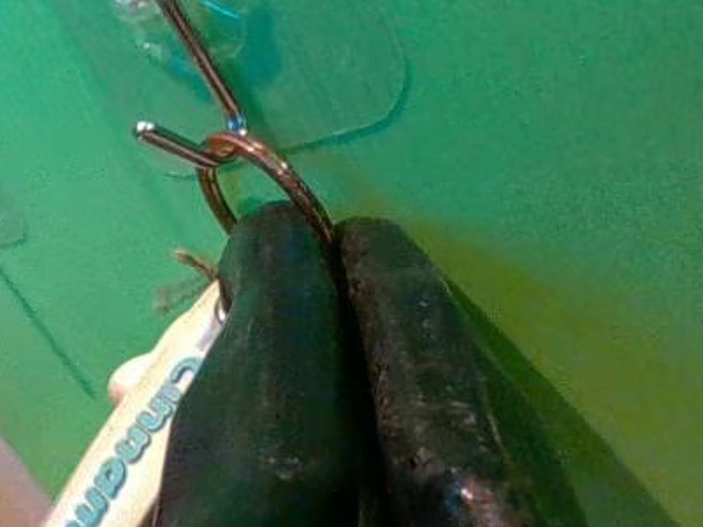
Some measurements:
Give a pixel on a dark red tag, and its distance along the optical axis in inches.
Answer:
I can't spot any dark red tag.
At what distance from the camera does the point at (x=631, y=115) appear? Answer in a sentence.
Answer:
The point at (x=631, y=115) is at a depth of 3.3 inches.
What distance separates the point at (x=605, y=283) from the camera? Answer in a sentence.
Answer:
By my estimate, the point at (x=605, y=283) is 3.8 inches from the camera.
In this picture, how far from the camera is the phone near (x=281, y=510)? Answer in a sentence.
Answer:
I don't see any phone in this image.
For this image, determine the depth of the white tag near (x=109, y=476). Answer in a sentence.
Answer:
Seen from the camera, the white tag near (x=109, y=476) lies at a depth of 4.1 inches.
